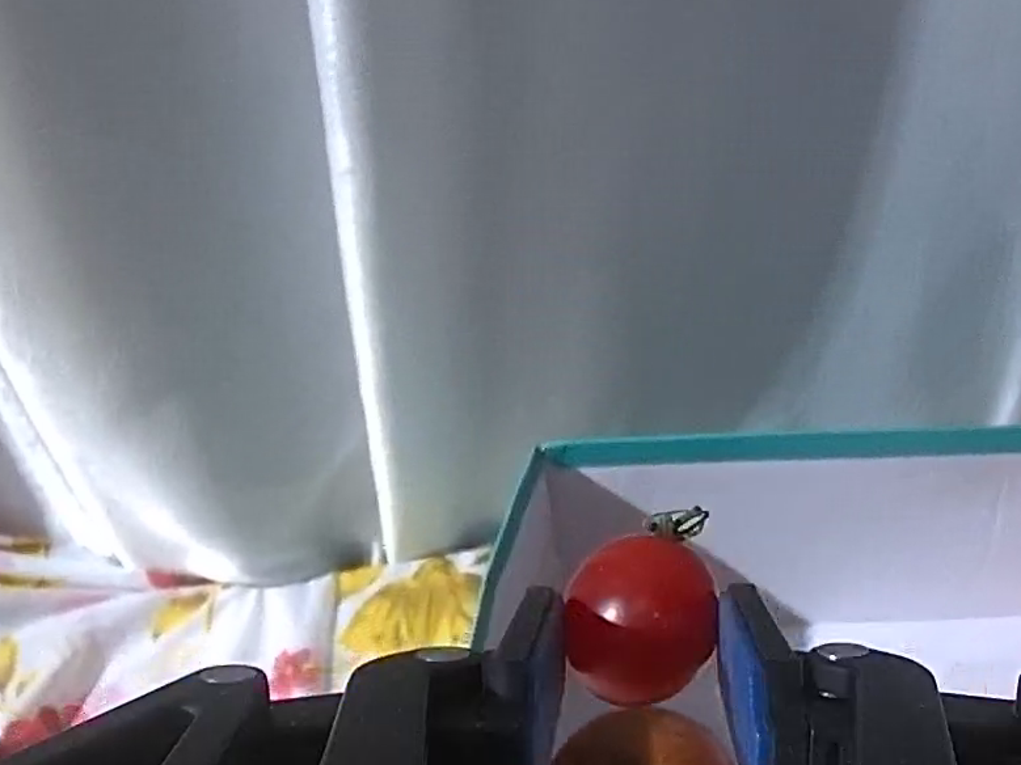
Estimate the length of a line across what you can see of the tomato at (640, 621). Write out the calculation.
Real size: about 2.4 cm
Endpoints: (633, 535), (647, 703)
Apparent size = sqrt((647 - 633)^2 + (703 - 535)^2) = 169 px
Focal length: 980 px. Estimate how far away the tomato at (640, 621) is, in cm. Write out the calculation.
Distance from the camera = focal length * real size / apparent size = 980 * 2.4 / 169 = 13.9 cm
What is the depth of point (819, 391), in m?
0.45
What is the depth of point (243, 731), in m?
0.08
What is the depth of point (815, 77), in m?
0.35
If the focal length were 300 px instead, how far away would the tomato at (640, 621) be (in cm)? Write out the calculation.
Distance from the camera = focal length * real size / apparent size = 300 * 2.4 / 169 = 4.3 cm
